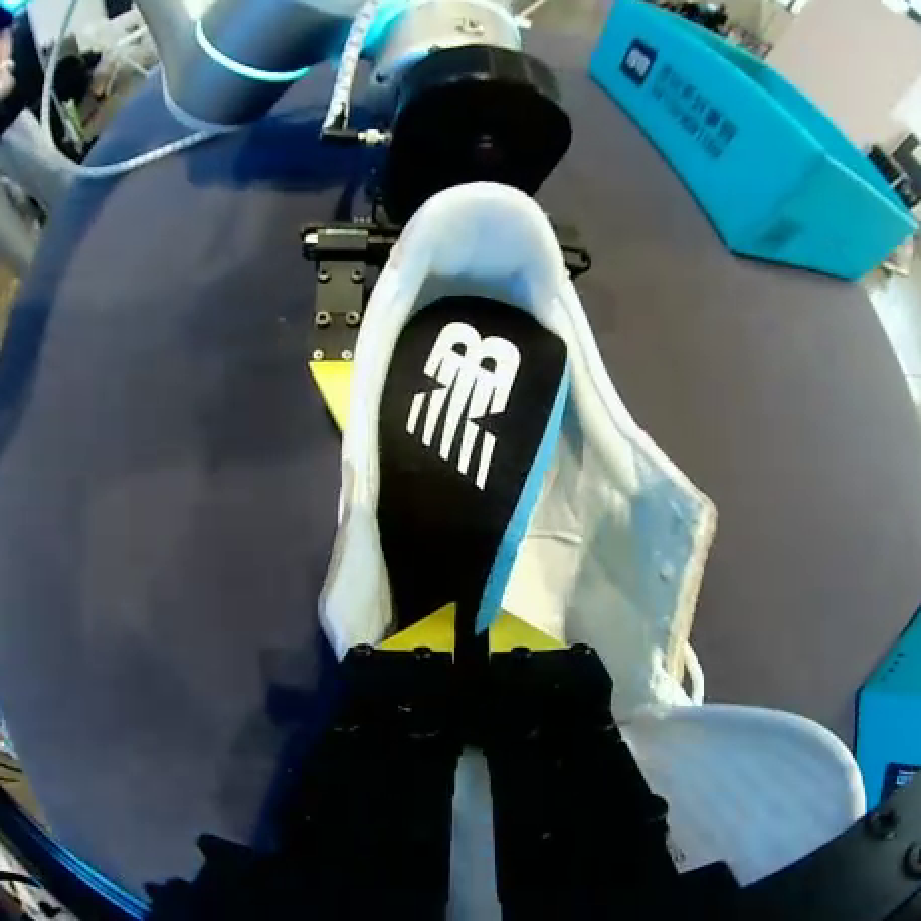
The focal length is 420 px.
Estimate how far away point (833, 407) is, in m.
0.275
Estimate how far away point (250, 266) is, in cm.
22.0
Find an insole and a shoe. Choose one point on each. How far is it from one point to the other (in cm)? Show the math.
Insole: pixel (475, 389), depth ~ 11.9 cm
Shoe: pixel (507, 487), depth ~ 11.2 cm
Gap in the image plane ~ 2.8 cm
Depth gap = 11.9 - 11.2 = 0.7 cm
Distance = sqrt(gap in the image plane**2 + depth gap**2) = sqrt(2.8**2 + 0.7**2) = 2.9 cm
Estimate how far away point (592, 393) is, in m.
0.123
